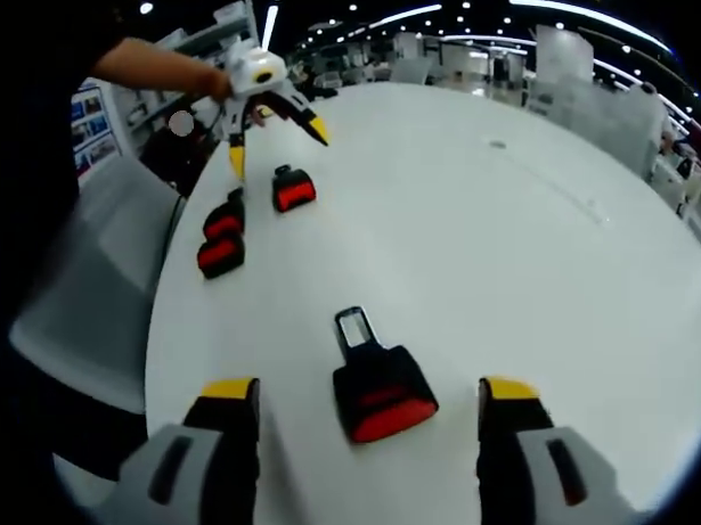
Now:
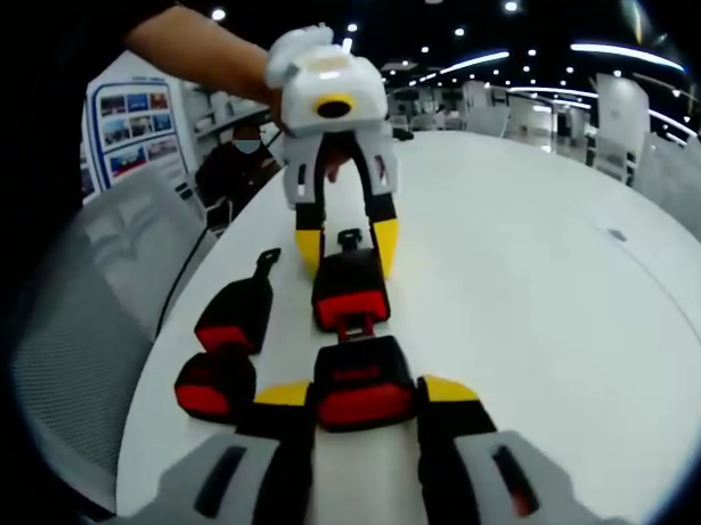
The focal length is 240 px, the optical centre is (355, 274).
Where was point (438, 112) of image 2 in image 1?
[367, 64]
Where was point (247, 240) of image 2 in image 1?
[215, 192]
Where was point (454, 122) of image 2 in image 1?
[383, 72]
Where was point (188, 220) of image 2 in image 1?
[164, 192]
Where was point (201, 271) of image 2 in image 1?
[184, 220]
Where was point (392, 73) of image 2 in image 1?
[319, 32]
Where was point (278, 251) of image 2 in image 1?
[242, 190]
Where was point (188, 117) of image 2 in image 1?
[121, 113]
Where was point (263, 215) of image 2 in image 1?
[221, 175]
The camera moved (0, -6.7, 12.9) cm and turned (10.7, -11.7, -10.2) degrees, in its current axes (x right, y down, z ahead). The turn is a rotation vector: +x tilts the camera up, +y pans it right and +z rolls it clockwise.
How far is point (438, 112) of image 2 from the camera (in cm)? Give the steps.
Same point in image 1: (367, 64)
Lens distortion: too large to triangulate
Estimated depth ≈ 416.3 cm
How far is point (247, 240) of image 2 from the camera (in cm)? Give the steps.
Same point in image 1: (215, 192)
Lens distortion: too large to triangulate
Estimated depth ≈ 32.9 cm
